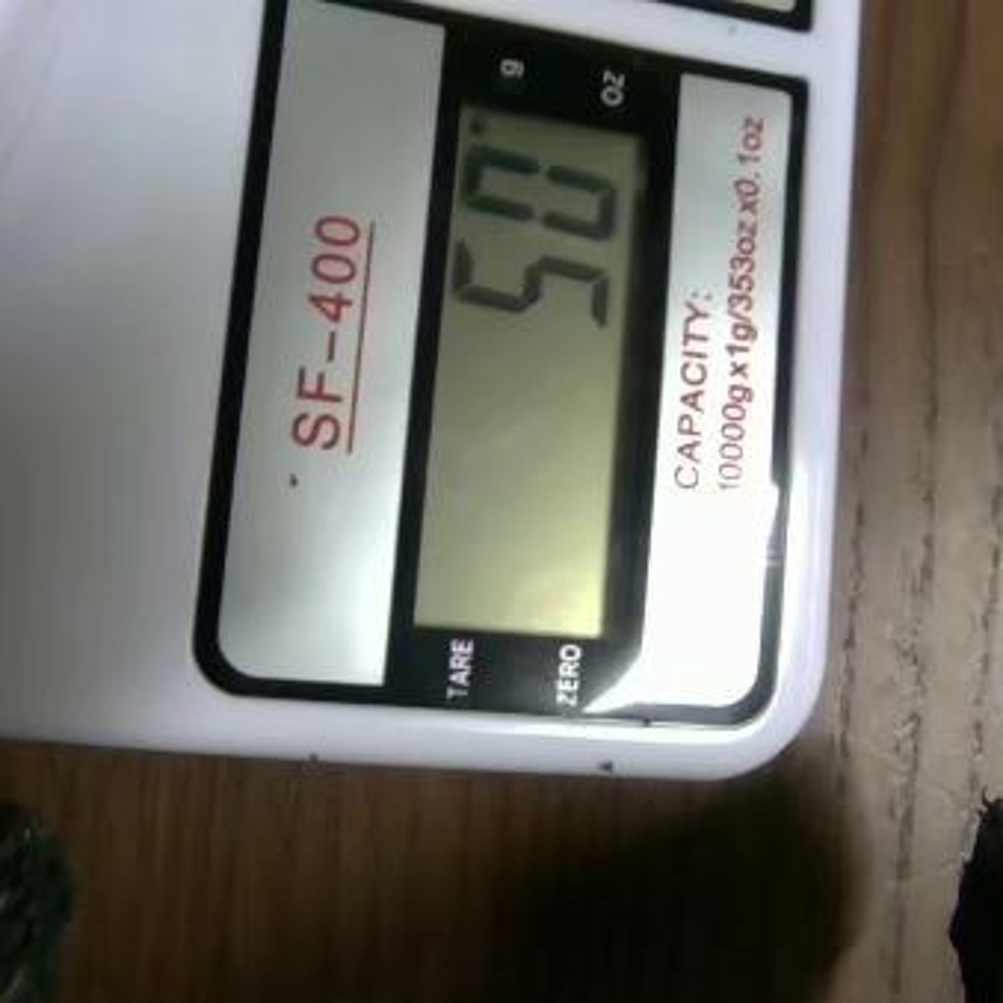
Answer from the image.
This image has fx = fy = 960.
Assuming the axes x forward, y right, z down, what is the location of the display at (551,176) in cm relative to the camera? [9.8, 0.3, -3.6]
